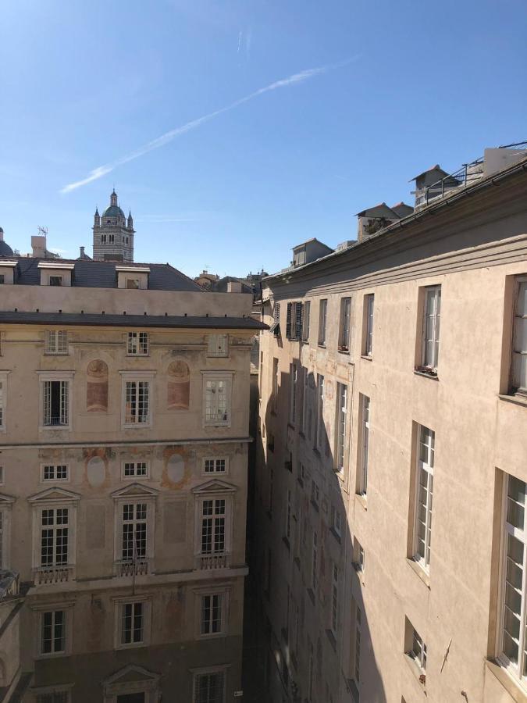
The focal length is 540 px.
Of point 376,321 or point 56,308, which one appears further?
point 56,308

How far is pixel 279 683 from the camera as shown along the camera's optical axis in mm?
27625

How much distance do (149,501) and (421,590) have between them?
17088 mm

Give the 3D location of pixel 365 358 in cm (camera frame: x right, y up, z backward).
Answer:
(318, -21, -1684)

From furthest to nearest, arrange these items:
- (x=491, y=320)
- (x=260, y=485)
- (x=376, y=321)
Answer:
(x=260, y=485) > (x=376, y=321) > (x=491, y=320)

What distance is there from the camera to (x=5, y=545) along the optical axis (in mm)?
24875

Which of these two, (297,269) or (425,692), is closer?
(425,692)

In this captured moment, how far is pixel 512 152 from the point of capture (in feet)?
33.4

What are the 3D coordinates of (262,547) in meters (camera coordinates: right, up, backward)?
(-0.05, -12.74, -35.12)

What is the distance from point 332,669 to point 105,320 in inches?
678

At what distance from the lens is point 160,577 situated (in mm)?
26328

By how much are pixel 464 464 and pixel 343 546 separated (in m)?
9.81

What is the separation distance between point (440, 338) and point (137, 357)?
57.6ft

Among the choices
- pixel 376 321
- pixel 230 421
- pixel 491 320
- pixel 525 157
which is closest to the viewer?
pixel 525 157

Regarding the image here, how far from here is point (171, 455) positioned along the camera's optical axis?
26.5m

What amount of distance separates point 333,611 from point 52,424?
48.9ft

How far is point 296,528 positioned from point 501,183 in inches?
842

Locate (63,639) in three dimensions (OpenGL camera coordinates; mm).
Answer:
(-9540, -13732, -25844)

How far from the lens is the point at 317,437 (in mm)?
23062

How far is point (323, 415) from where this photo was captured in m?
22.0

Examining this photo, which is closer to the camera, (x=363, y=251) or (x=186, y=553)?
(x=363, y=251)

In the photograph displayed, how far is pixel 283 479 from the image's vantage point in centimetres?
2978

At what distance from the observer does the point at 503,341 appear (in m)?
9.04
